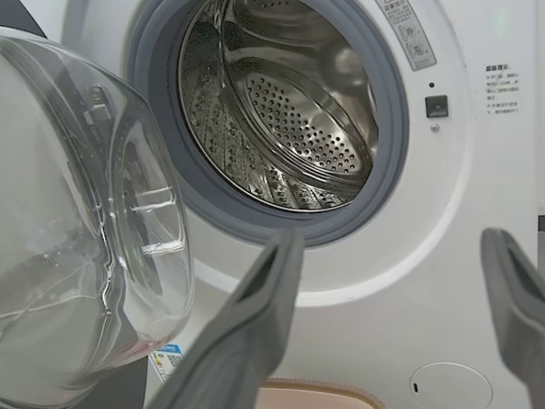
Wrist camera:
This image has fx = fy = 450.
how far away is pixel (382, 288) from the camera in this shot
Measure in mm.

545 millimetres.

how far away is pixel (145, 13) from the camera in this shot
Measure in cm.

53.9 centimetres.

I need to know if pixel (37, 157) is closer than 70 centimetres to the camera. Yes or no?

Yes.

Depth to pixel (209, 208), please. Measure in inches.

24.8 inches.

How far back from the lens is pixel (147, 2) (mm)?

536 millimetres.

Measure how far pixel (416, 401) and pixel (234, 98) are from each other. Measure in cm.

64.4 centimetres.

